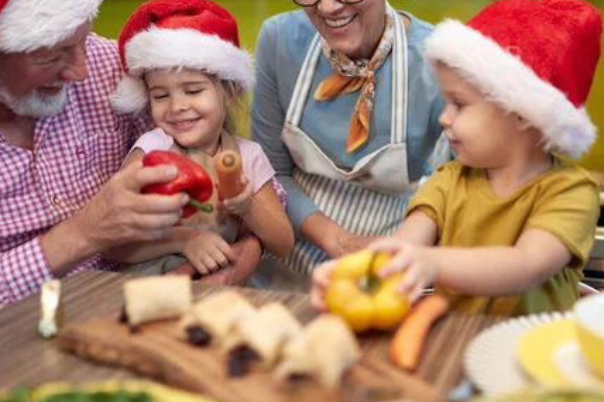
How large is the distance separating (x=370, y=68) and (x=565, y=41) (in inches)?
24.0

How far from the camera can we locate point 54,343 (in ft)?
3.33

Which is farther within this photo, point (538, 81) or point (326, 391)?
point (538, 81)

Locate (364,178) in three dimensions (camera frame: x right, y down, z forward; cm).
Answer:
(15, -5, 181)

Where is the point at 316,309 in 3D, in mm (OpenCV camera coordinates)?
(20, 148, 1052)

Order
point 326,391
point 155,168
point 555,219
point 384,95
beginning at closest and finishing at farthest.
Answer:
point 326,391 < point 555,219 < point 155,168 < point 384,95

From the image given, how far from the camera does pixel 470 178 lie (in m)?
1.35

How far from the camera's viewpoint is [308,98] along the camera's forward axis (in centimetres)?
186

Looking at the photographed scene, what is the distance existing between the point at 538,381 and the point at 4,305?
87 cm

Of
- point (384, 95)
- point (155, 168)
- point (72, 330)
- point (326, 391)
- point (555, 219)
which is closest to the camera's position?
point (326, 391)

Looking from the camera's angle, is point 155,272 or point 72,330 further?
point 155,272

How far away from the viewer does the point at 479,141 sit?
1244mm

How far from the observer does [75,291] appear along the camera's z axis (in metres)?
1.21

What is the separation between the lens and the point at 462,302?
4.10ft

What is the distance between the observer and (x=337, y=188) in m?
1.87

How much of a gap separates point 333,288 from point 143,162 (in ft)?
1.99

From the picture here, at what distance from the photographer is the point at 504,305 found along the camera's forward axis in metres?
1.25

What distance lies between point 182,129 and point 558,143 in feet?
2.52

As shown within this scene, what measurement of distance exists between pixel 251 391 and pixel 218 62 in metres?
0.96

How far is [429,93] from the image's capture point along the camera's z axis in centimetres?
174

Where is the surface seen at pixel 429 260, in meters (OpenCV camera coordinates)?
(0.17, 0.08, 1.05)

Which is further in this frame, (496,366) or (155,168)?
(155,168)

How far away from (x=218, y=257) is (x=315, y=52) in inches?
23.9
